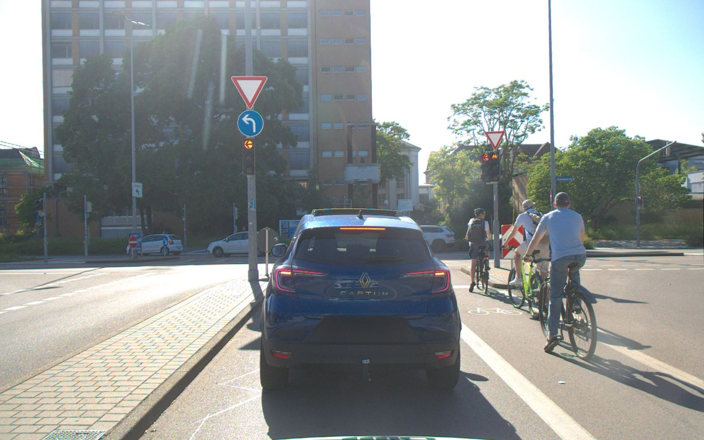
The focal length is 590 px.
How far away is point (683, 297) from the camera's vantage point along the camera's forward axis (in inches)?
457

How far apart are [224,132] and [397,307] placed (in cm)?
4760

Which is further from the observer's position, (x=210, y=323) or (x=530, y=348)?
(x=210, y=323)

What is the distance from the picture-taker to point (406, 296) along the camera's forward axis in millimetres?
4909

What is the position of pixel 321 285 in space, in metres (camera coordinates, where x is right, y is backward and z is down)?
(-0.29, -4.85, 0.54)

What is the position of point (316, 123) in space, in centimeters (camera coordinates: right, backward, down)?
(-547, -7956, -1195)

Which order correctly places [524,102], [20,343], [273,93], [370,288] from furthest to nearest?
[524,102]
[273,93]
[20,343]
[370,288]

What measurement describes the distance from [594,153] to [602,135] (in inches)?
64.4

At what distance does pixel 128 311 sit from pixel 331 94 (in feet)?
235

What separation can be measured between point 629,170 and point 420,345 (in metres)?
41.5

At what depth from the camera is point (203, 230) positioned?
62837 millimetres

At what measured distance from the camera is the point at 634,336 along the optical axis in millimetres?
7877

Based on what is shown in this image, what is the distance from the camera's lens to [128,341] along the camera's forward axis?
6880 millimetres

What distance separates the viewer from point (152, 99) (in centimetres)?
5229

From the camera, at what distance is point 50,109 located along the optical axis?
254 feet

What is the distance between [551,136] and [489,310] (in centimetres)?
1766

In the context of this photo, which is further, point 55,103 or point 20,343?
point 55,103

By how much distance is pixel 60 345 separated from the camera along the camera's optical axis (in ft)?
24.2

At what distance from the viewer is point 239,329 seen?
312 inches

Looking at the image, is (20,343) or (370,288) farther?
(20,343)

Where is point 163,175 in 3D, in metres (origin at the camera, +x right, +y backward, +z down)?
(-15.93, -48.64, -3.22)

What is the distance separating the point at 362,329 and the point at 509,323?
4.56 m

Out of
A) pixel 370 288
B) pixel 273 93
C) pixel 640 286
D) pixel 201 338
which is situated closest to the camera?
pixel 370 288
